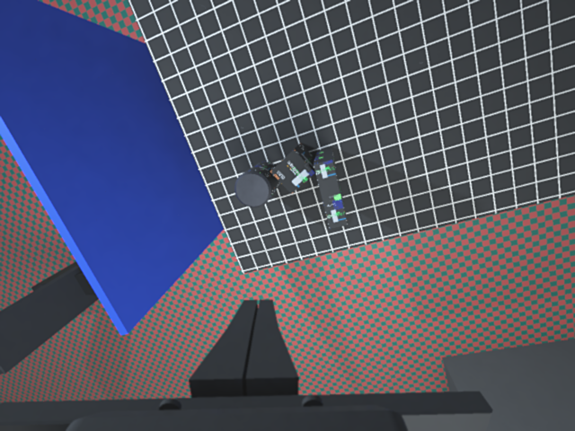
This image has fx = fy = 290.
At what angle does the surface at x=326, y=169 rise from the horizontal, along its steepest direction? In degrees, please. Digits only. 0
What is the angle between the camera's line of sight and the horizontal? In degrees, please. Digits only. 69
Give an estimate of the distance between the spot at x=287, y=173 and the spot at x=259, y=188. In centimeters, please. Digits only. 5.7
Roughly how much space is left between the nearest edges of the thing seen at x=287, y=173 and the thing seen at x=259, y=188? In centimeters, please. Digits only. 1.3
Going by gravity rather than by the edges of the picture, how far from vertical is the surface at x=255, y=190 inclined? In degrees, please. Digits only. 90
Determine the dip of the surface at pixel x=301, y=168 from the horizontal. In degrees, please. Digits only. 0
